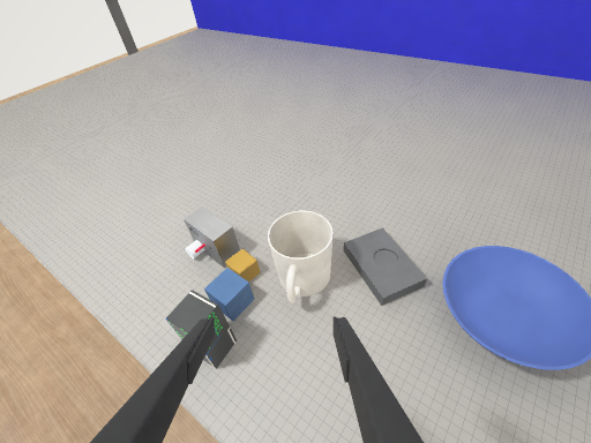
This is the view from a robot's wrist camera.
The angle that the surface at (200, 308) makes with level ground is 0 degrees.
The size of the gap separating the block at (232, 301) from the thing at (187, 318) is 1.7 cm.
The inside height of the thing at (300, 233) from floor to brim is 8.1 cm.
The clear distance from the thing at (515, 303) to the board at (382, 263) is 2.2 cm.
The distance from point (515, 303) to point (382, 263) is 15.8 cm.
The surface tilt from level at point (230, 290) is 1 degree.
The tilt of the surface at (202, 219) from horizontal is 0 degrees.
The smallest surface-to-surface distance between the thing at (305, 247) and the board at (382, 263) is 3.1 cm.
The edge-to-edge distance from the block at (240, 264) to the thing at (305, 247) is 2.5 cm.
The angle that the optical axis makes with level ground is 45 degrees.
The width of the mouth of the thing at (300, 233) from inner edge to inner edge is 7.4 cm.
